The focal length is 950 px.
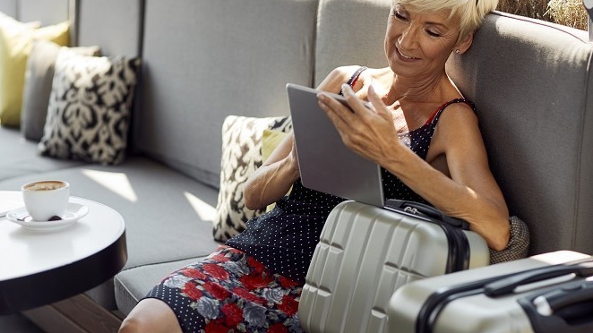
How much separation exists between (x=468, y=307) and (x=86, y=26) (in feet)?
9.53

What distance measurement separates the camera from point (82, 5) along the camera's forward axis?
408 centimetres

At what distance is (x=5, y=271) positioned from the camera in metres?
2.02

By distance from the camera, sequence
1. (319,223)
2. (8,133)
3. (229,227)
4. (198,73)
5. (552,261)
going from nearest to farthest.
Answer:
(552,261) < (319,223) < (229,227) < (198,73) < (8,133)

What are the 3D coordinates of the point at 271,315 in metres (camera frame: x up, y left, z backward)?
(-0.34, 0.06, -2.15)

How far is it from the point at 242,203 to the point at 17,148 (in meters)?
1.44

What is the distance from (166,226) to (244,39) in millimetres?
678

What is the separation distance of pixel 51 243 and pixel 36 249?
0.05m

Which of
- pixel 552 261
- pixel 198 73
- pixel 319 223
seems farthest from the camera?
pixel 198 73

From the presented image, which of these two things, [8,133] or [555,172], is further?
[8,133]

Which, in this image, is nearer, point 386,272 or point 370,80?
point 386,272

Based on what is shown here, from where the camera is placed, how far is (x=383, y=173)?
85.6 inches

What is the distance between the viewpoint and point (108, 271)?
2.14m

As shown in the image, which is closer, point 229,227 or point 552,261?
point 552,261

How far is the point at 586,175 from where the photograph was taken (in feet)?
6.49

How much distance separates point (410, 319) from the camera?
156 cm

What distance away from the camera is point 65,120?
3.61 metres

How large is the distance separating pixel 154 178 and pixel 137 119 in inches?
14.4

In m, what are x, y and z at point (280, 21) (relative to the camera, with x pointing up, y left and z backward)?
(0.46, 0.05, -3.01)

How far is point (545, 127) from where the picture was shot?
6.64 feet

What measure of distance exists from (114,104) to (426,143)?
1741mm

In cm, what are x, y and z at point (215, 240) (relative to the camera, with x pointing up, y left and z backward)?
(-22, 24, -285)

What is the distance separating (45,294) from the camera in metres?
2.01
